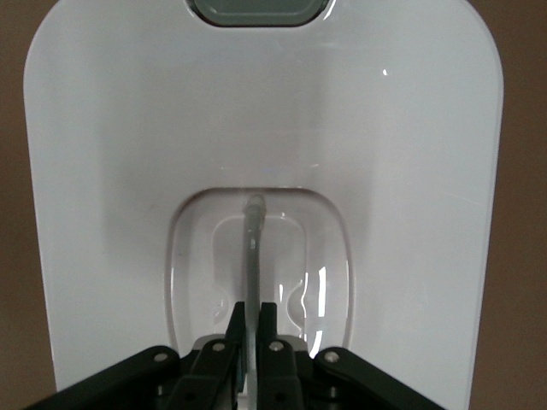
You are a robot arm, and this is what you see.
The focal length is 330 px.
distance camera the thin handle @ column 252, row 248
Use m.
0.163 meters
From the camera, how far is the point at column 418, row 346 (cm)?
17.2 centimeters
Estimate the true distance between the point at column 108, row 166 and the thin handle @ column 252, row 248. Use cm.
8.3 centimeters
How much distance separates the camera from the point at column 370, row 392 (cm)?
9.3 centimeters
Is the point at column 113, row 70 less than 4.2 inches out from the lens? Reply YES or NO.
NO
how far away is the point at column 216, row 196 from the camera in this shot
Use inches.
6.6 inches
